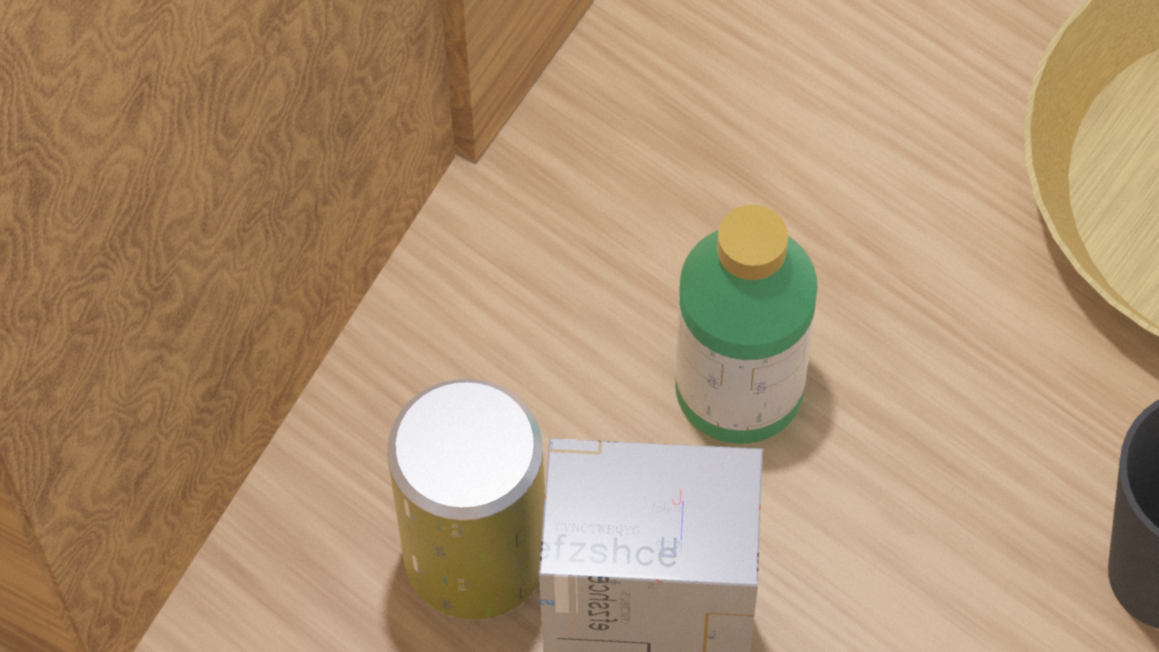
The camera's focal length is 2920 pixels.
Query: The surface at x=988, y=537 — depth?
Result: The camera is separated from the surface at x=988, y=537 by 1.35 m.
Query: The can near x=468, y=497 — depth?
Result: The camera is separated from the can near x=468, y=497 by 1.22 m.
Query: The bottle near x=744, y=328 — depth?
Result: The camera is separated from the bottle near x=744, y=328 by 1.28 m.
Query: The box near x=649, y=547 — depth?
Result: The camera is separated from the box near x=649, y=547 by 1.17 m.
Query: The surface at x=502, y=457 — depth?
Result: The camera is separated from the surface at x=502, y=457 by 1.23 m.
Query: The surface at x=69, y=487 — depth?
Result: The camera is separated from the surface at x=69, y=487 by 1.17 m.
